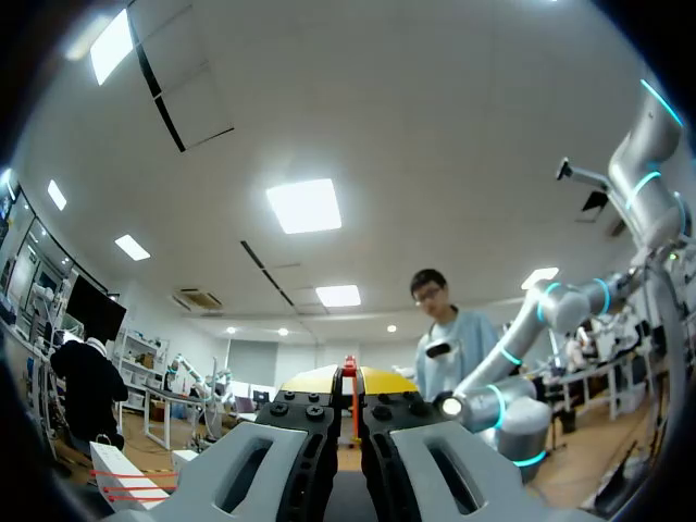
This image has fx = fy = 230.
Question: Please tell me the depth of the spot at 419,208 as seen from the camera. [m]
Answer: 2.069m.

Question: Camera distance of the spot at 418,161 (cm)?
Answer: About 163.6cm from the camera.

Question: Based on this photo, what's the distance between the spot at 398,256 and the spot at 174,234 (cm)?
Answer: Around 282.1cm, point to point.

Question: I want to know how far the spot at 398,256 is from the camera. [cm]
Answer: Depth: 272.0cm.

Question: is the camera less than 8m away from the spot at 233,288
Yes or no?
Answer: Yes.

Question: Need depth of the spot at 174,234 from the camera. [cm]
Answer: I'd estimate 220.9cm.

